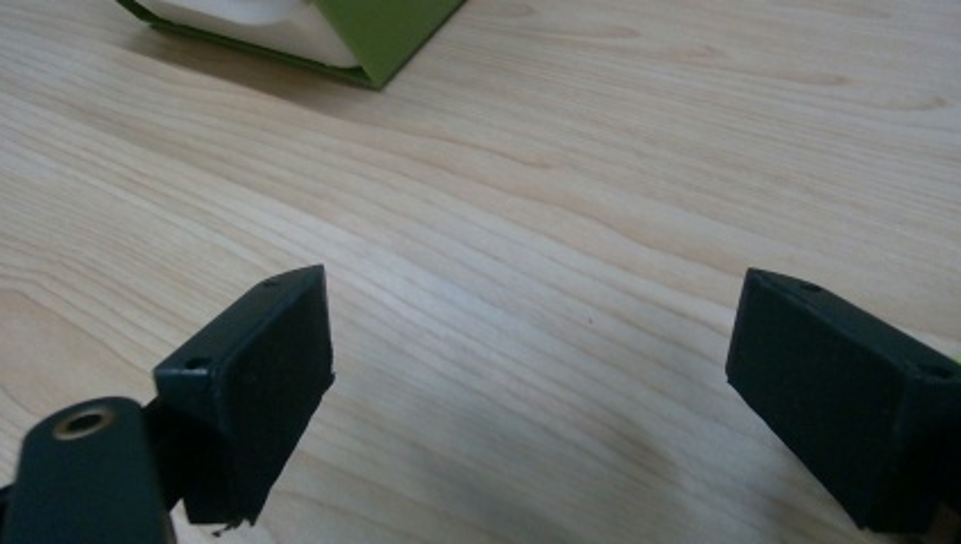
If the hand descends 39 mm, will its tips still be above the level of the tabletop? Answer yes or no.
No.
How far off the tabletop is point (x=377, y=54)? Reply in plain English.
Point (x=377, y=54) is 16 mm above the tabletop.
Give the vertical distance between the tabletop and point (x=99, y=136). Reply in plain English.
Relative to the tabletop, the height of point (x=99, y=136) is 0 mm.
